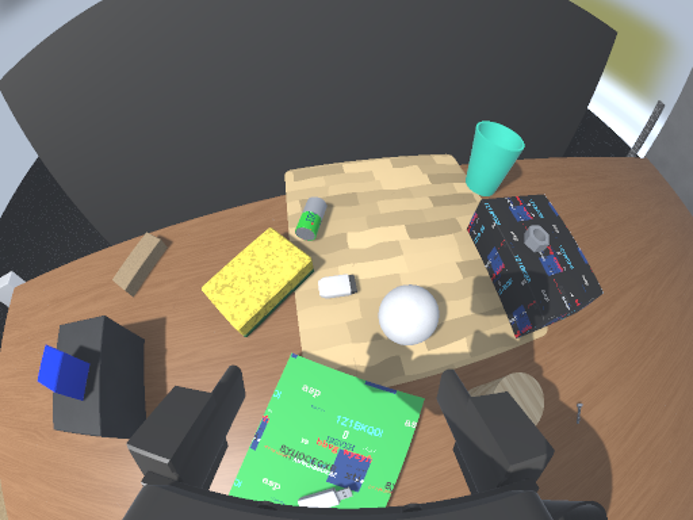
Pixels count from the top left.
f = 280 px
Of the spot at (x=284, y=42) and the battery at (x=310, y=218), the more distant from the viewpoint is the spot at (x=284, y=42).
Of the nut at (x=532, y=241) and the block at (x=62, y=373), the more distant from the viewpoint is the nut.
Of the ball at (x=409, y=314) and the sponge at (x=259, y=280), the more distant from the viewpoint is the sponge.
Of the plug at (x=337, y=286) and the book at (x=328, y=438), the more distant from the viewpoint is the plug.
Of the spot at (x=203, y=363) and the spot at (x=433, y=122), the more distant from the viewpoint is the spot at (x=433, y=122).
The spot at (x=103, y=279) sits 30.5 centimetres from the camera.
